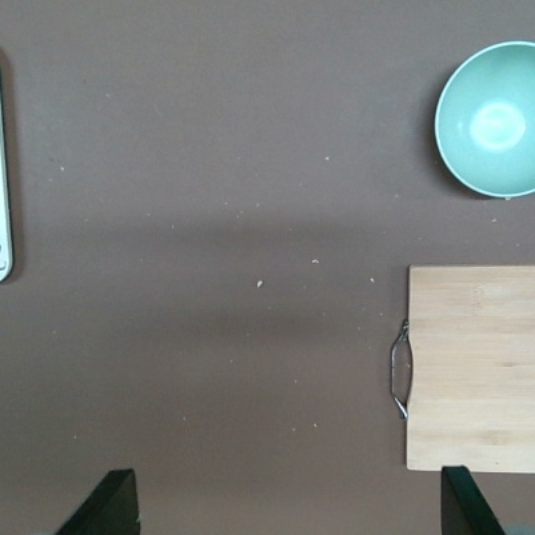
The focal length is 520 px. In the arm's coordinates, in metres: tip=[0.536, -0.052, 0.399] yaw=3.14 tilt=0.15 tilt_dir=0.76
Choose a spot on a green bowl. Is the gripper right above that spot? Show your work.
Green bowl: pixel (512, 108)
Where the gripper would land: (351, 261)
Gap right in the picture ≈ 0.155 m
Gap up in the picture ≈ 0.151 m
Picture right, in the arm's axes = (cos(yaw), sin(yaw)) = (cos(3.14), sin(3.14)) = (-1.000, 0.002)
Picture up, in the arm's axes = (-sin(yaw), cos(yaw)) = (-0.002, -1.000)
Move = gap right * picture right + gap up * picture up = 0.155 * (-1.000, 0.002) + 0.151 * (-0.002, -1.000) = (-0.155, -0.151) m
New position = tip + move = (0.536, -0.052) + (-0.155, -0.151) = (0.381, -0.203) m
Length of the move = sqrt((-0.155)^2 + (-0.151)^2) = 0.216 m
Lined up (within 0.02 m)? 0.216 >= 0.02, so no
